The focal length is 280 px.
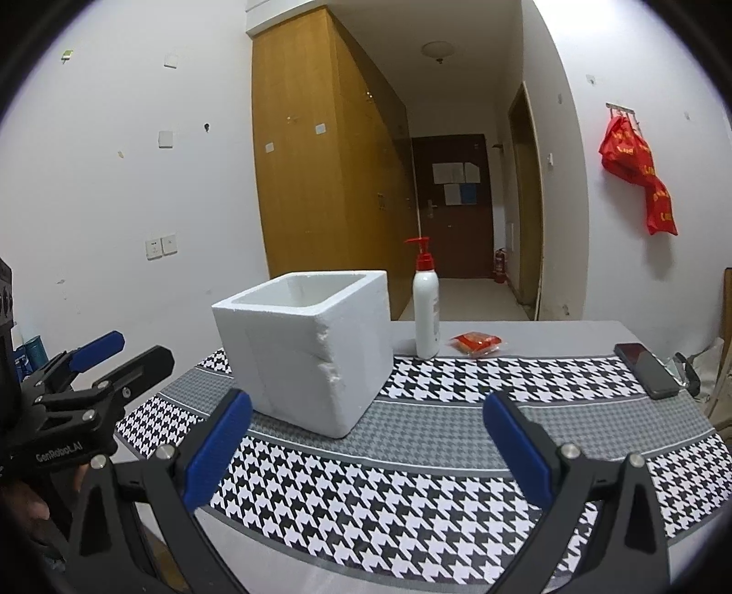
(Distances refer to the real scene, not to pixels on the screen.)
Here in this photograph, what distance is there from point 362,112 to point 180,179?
1.327m

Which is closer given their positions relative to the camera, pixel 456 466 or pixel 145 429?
pixel 456 466

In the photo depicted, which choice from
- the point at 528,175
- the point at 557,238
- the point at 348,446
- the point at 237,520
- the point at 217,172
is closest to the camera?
the point at 237,520

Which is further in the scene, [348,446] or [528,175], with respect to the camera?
[528,175]

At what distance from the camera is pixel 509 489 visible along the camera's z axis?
0.202 metres

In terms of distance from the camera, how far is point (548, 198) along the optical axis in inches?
59.64

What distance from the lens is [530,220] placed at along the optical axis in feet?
7.587

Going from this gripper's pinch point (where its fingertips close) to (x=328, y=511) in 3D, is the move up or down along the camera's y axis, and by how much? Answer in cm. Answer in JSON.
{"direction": "down", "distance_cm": 15.0}

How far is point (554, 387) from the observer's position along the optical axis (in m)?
0.327

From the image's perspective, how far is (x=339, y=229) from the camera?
4.936 feet

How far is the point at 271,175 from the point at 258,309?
1.555 metres

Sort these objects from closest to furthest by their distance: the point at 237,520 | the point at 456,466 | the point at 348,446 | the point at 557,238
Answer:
the point at 237,520
the point at 456,466
the point at 348,446
the point at 557,238

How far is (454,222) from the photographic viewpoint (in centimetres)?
360.0

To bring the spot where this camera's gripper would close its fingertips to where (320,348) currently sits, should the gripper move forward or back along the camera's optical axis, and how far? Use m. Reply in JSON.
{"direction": "forward", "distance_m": 0.130}

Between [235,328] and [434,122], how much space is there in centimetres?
403.7

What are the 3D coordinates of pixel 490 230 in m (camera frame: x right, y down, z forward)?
(1.690, -1.102, 3.466)

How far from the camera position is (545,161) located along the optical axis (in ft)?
4.667

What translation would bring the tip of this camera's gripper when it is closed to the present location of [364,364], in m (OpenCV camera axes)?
(-0.003, 0.028, 0.204)

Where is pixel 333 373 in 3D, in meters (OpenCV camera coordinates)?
(-0.033, 0.063, 0.273)

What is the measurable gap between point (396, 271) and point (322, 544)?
8.143ft

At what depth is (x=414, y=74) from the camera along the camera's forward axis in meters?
2.227

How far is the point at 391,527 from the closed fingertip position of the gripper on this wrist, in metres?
0.164

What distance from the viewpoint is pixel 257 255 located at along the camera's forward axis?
1.639m

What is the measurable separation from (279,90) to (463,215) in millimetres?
2915

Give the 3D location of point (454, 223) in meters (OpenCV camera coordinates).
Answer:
(1.216, -1.210, 3.600)

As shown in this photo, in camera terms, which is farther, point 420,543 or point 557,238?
point 557,238

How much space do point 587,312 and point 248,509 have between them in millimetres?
1535
